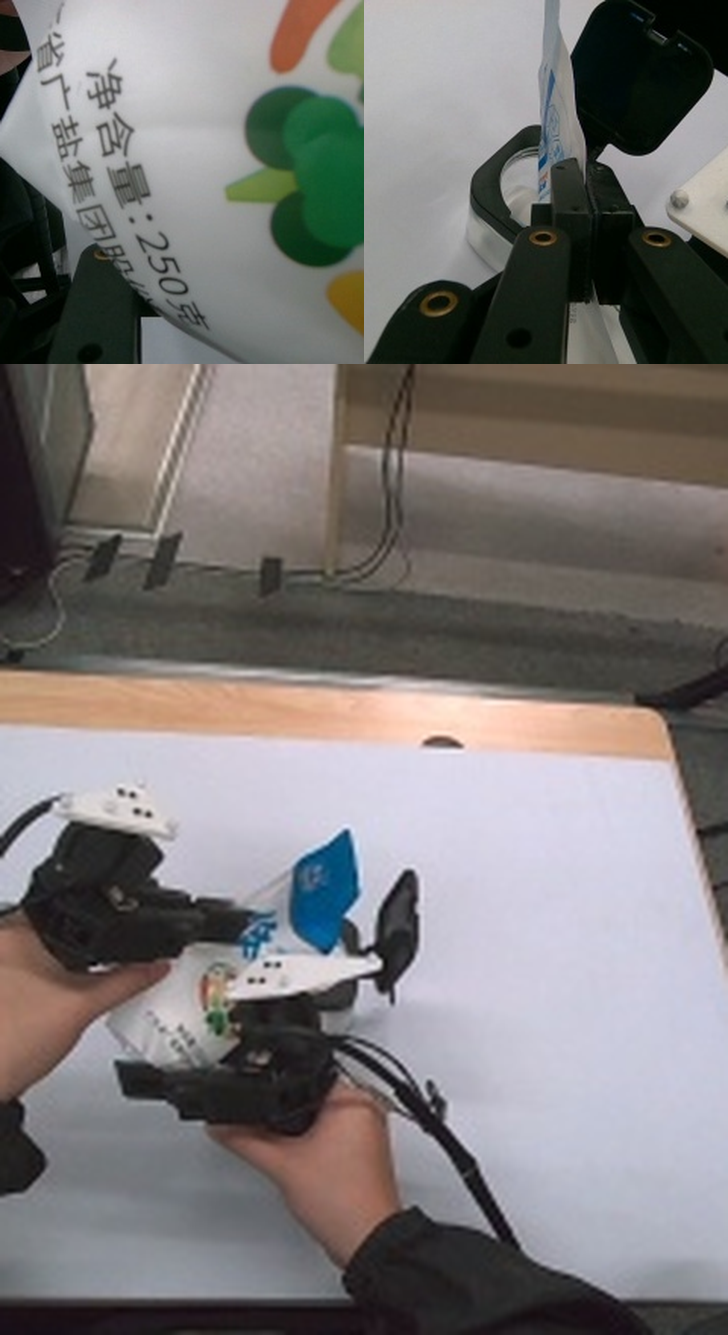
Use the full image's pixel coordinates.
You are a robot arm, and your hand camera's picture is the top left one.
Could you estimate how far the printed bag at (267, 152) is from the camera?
5.1 centimeters
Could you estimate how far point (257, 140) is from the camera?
5.1 centimeters
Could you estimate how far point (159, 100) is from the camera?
5.8 centimeters
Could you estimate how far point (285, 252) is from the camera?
5.3 centimeters
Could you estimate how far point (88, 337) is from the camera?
6.7 centimeters
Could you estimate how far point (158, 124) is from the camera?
5.9 centimeters
